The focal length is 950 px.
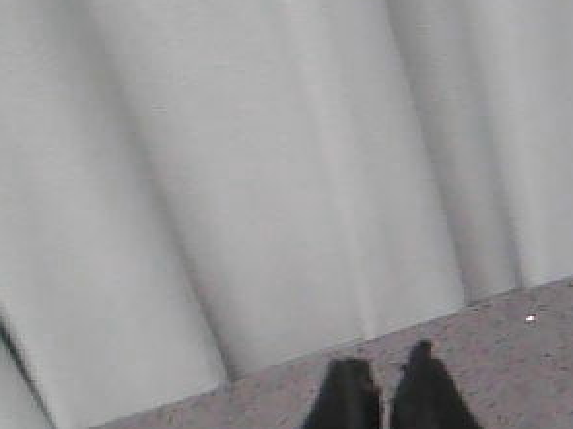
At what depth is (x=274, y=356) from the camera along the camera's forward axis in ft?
2.042

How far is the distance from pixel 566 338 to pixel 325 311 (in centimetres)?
14.9

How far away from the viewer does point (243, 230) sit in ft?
1.908

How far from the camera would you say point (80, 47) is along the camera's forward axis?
50.7cm

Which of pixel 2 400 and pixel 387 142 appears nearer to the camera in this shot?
pixel 387 142

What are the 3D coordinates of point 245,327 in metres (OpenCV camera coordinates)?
(-0.025, 0.071, 0.616)

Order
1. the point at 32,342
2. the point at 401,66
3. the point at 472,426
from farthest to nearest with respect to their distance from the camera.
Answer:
1. the point at 32,342
2. the point at 401,66
3. the point at 472,426

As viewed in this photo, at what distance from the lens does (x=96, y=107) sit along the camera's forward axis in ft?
1.700

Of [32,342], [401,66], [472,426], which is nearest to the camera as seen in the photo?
[472,426]

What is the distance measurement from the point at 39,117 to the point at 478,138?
9.86 inches

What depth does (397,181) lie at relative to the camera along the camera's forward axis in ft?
1.810

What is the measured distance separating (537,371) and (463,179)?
0.408ft

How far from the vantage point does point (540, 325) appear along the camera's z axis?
0.580m

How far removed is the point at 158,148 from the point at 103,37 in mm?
72

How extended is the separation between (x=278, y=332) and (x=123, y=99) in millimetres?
181

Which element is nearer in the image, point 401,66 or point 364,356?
point 401,66

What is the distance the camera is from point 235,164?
56.0 cm

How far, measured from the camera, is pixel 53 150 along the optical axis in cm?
51.5

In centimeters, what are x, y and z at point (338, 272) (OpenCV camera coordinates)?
(3.2, 3.6, 58.9)

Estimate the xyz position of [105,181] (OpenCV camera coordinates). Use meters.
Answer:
(-0.097, -0.018, 0.531)

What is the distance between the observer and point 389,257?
57.7 centimetres

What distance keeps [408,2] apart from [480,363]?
0.215 m

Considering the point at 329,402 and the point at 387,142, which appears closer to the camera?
the point at 329,402
